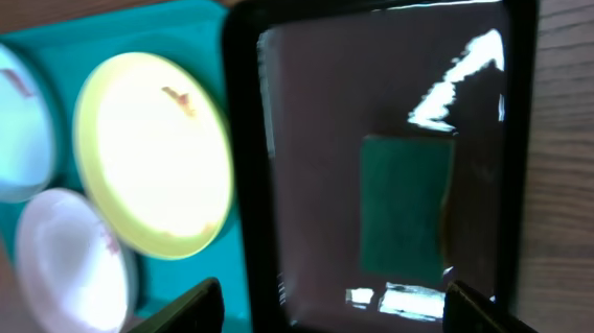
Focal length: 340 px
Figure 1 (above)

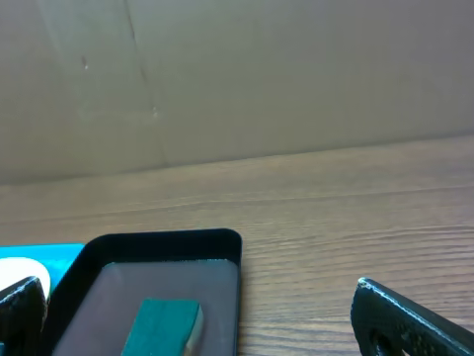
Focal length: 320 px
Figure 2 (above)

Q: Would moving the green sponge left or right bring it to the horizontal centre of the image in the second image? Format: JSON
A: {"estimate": "right"}
